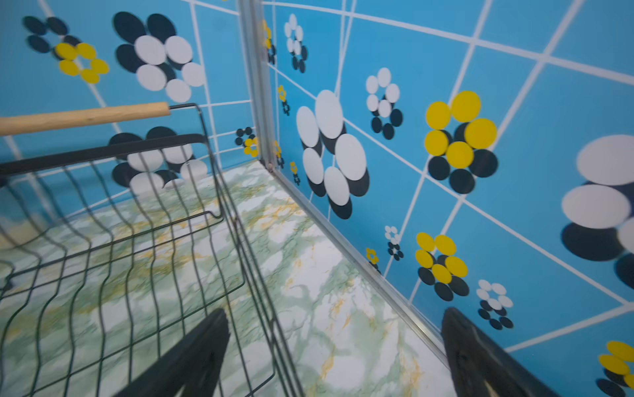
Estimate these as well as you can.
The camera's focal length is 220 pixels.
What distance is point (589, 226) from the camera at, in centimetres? About 18.3 cm.
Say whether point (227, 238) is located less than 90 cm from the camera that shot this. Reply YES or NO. YES
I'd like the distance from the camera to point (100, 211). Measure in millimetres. Close to 408 mm.
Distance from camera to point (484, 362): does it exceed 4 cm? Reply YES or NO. YES
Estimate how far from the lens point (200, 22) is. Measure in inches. Approximately 16.4 in.
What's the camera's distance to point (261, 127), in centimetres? It's roughly 56.3 cm from the lens.
